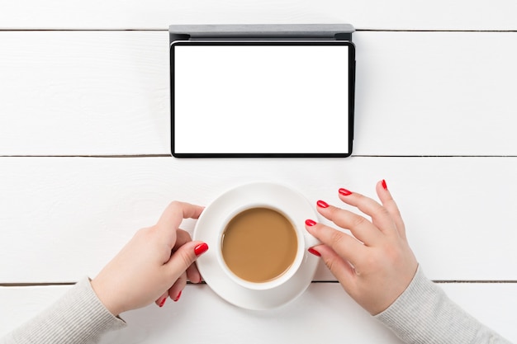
* **distance camera to the tablet stand near <263, 32>:** 969 mm.
* **the white saucer near <220, 219> z-depth:** 962 mm.
* **the spot at pixel <231, 143> depth estimate:** 983 mm.
* **Euclidean distance the digital tablet near <263, 98> to the white coffee cup near <296, 261>:** 223 mm.
